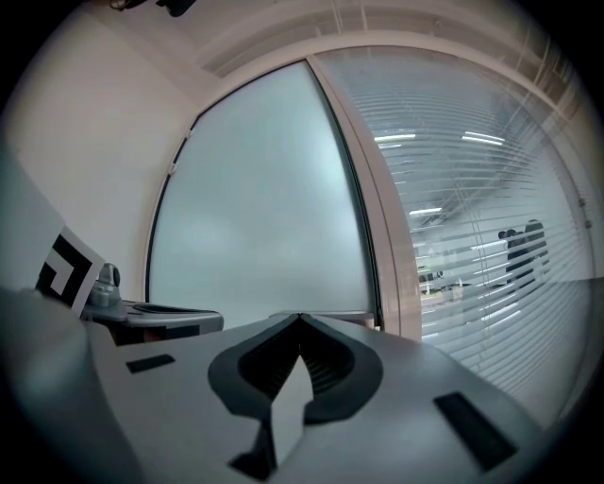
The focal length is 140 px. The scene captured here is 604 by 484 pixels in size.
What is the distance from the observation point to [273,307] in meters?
0.257

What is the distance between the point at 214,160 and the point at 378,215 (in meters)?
0.580

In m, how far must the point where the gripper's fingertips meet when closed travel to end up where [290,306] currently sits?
0.157

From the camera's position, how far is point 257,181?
1.126ft

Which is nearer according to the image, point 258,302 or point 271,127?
point 258,302

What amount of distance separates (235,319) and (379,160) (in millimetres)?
436

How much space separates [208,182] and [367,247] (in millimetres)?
525

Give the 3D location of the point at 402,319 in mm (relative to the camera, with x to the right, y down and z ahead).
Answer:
(140, 108, 161)

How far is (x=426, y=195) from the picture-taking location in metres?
0.192

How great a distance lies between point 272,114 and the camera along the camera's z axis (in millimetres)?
405

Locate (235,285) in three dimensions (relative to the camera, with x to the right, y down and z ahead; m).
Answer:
(-0.150, 0.095, 0.296)

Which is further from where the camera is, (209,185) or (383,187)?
(209,185)

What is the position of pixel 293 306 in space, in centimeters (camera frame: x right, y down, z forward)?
(-1.6, 11.7, 24.6)

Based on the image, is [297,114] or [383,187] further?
[297,114]

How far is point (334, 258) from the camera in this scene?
245mm

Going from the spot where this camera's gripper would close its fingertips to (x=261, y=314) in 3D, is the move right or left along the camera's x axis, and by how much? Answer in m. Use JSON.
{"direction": "left", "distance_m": 0.074}

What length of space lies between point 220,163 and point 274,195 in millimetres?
305

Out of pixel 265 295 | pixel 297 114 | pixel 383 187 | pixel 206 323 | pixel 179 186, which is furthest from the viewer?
pixel 179 186

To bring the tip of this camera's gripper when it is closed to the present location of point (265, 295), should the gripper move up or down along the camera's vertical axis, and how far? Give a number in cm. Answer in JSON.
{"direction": "down", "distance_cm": 5.2}

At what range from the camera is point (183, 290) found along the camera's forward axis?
35.1 cm

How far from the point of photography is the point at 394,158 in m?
0.220

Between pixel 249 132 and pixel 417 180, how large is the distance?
1.737ft

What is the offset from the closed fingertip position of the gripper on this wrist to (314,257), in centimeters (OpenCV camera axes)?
(2.9, -2.6, 15.0)

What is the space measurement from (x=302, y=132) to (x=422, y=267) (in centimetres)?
41.8

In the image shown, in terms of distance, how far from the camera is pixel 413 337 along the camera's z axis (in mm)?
148

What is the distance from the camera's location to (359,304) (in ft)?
0.705

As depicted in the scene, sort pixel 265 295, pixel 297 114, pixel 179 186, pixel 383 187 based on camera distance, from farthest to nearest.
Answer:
pixel 179 186
pixel 297 114
pixel 265 295
pixel 383 187
